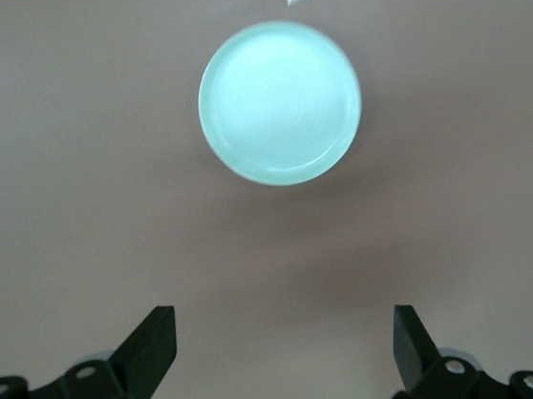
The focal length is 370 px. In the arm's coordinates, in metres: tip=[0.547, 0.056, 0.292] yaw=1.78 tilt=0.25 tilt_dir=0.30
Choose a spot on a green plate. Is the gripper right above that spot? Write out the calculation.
Green plate: at (280, 104)
Where the gripper would land: (293, 143)
Gap right in the picture ≈ -0.014 m
Gap up in the picture ≈ 0.047 m
Picture right, in the arm's axes = (cos(yaw), sin(yaw)) = (cos(1.78), sin(1.78)) = (-0.208, 0.978)
Picture up, in the arm's axes = (-sin(yaw), cos(yaw)) = (-0.978, -0.208)
Move = gap right × picture right + gap up × picture up = -0.014 × (-0.208, 0.978) + 0.047 × (-0.978, -0.208) = (-0.043, -0.023) m
New position = tip + move = (0.547, 0.056) + (-0.043, -0.023) = (0.504, 0.033) m
Distance to move = √((-0.043)² + (-0.023)²) = 0.049 m
Lined up (within 0.02 m)? 0.049 ≥ 0.02, so no
